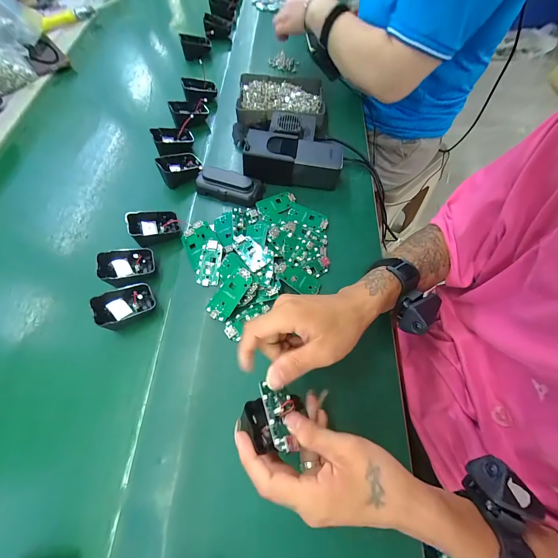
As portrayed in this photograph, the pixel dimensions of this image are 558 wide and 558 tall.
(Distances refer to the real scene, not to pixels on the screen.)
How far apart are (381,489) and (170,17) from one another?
1487mm

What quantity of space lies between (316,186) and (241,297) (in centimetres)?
23.7

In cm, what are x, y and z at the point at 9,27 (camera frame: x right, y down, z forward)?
(-53.6, -50.1, 54.1)

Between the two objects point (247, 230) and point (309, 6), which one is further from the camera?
point (309, 6)

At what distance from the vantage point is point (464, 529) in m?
0.206

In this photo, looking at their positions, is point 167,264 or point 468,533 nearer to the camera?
point 468,533

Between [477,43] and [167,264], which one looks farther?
[477,43]

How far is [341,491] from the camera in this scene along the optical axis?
20.1 cm

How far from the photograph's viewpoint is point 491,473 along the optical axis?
233 mm

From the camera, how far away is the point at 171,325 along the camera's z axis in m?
0.358

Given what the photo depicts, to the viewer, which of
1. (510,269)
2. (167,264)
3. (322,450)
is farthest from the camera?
(167,264)

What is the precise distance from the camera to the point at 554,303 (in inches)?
9.13

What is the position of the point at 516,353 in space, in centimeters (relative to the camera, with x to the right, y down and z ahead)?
(24.7, 7.8, 28.2)

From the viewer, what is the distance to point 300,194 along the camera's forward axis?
1.487 feet

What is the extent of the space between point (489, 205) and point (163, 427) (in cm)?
41.7

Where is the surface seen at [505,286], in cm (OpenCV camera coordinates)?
(24.7, 0.8, 29.6)

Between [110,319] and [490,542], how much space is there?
16.47 inches

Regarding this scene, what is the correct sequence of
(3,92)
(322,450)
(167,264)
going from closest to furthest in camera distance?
(322,450) → (167,264) → (3,92)

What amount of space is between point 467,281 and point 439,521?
270 mm

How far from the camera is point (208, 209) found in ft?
1.465

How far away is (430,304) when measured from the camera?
1.052ft

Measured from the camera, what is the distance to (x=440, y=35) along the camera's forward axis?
436 mm

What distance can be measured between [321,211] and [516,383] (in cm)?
33.0
